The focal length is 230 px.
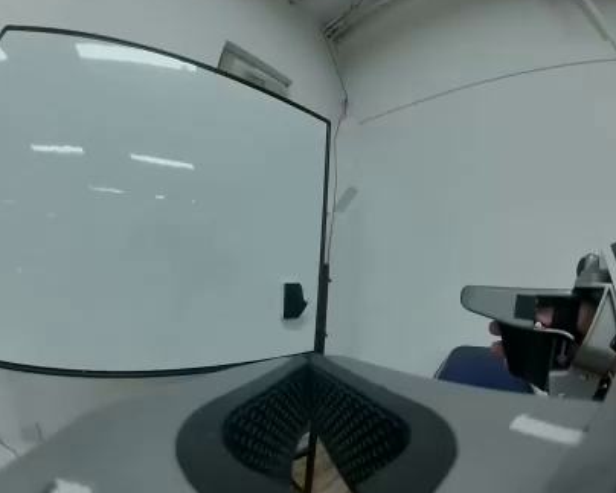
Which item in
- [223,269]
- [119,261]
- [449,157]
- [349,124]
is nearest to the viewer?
[119,261]

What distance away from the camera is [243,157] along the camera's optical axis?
0.639m

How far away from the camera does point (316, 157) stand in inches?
31.74

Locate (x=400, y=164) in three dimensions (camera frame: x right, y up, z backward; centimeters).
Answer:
(54.4, 48.8, -126.0)

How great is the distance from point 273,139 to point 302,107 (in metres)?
0.204

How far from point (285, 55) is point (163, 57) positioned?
3.422 ft

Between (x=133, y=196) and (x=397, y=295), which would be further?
(x=397, y=295)

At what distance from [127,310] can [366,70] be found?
198.7 cm

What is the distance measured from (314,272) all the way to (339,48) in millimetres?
2056

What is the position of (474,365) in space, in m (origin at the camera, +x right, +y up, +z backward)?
(0.639, -0.459, -0.709)

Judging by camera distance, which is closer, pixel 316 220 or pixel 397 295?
pixel 316 220

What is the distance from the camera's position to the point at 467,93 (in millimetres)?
994

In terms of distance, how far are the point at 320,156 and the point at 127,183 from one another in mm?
628

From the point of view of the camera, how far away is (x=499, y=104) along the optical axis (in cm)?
88.0

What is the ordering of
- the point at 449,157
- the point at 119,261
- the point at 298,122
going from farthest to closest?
the point at 449,157, the point at 298,122, the point at 119,261

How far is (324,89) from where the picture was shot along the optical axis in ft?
4.797

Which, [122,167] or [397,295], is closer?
[122,167]

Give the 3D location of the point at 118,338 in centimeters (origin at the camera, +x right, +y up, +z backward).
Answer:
(-43.9, -21.2, -42.5)

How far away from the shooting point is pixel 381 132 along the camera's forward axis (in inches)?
53.65

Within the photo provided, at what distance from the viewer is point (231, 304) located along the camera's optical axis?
600 mm

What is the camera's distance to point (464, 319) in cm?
94.3

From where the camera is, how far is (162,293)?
0.497 m

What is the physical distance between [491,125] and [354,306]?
1.273 metres
